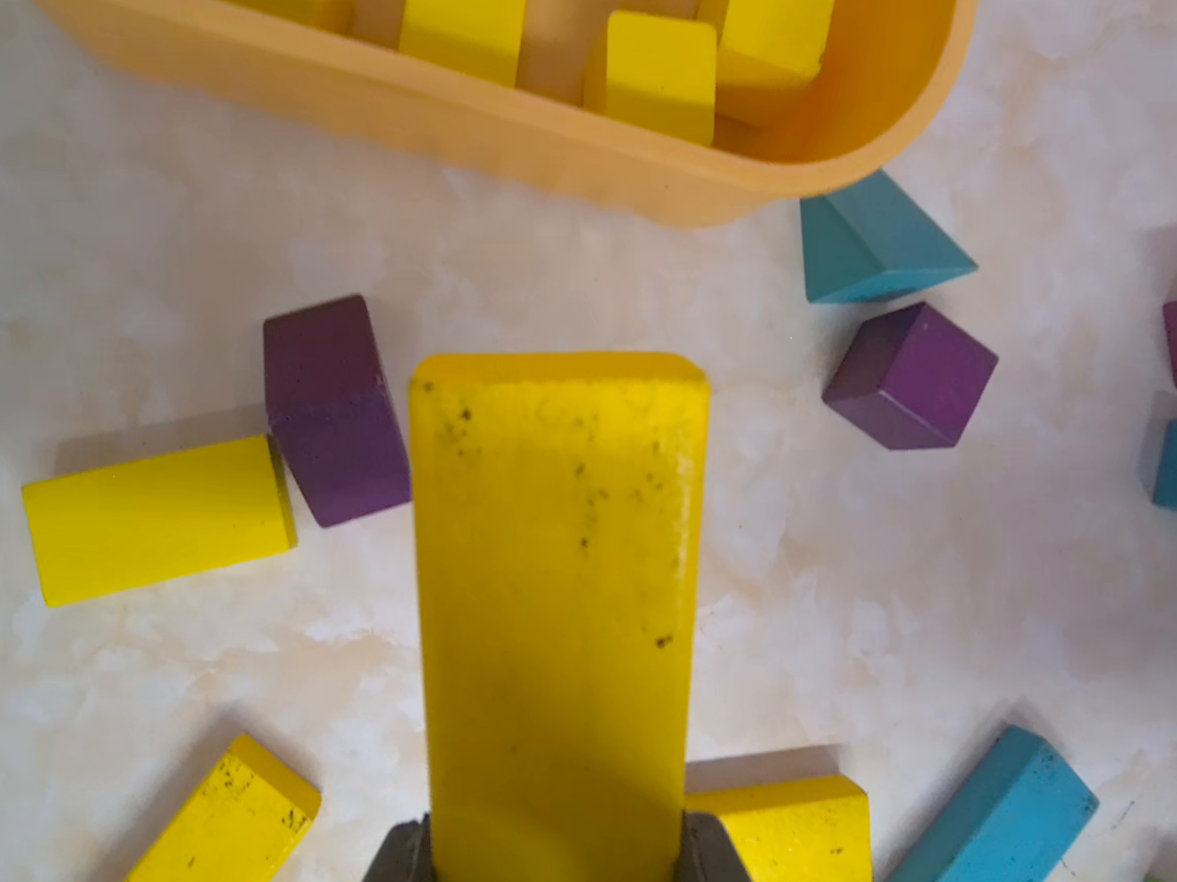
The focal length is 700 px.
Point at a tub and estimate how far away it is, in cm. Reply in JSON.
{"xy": [506, 119], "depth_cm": 14.5}
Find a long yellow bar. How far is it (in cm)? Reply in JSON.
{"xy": [556, 573], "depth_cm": 7.2}
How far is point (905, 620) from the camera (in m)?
0.230
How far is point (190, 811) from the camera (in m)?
0.181
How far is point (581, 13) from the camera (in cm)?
21.0
